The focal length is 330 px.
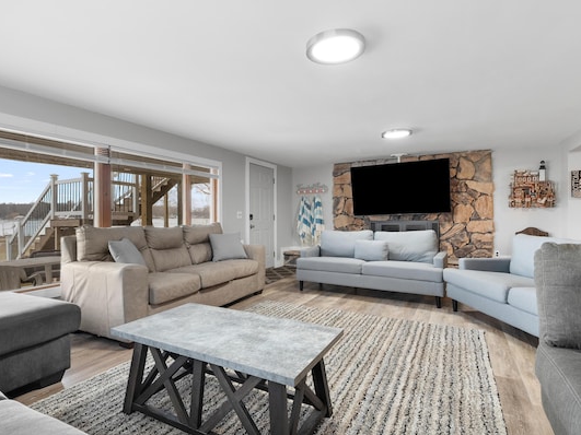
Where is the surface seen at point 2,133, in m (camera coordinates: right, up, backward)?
(-2.53, 0.73, -2.75)

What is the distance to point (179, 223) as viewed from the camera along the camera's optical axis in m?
4.66

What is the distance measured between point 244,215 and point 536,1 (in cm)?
462

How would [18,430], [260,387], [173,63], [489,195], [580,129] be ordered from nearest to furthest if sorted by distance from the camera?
[18,430], [260,387], [173,63], [580,129], [489,195]

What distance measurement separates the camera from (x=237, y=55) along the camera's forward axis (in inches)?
87.1

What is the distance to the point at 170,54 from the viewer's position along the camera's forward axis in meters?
2.18

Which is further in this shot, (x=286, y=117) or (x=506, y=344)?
(x=286, y=117)

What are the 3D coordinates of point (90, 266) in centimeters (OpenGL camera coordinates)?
(-172, -42, -273)

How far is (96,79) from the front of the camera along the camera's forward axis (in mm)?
2536

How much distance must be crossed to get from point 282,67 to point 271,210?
14.1ft

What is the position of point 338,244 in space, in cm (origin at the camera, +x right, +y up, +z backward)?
(69, -39, -477)

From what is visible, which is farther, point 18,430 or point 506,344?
point 506,344

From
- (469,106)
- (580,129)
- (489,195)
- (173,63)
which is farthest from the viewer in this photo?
(489,195)

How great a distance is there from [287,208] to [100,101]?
4.57 m

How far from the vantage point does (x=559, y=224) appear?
541 centimetres

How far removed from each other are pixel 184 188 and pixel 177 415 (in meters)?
3.52

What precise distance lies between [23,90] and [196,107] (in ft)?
4.81

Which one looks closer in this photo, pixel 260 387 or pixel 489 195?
pixel 260 387

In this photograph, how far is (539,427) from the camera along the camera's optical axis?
5.37 ft

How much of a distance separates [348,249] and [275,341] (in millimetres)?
3272

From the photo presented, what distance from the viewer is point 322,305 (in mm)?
3798

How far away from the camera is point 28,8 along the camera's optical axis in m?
1.67

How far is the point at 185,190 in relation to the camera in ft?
15.3
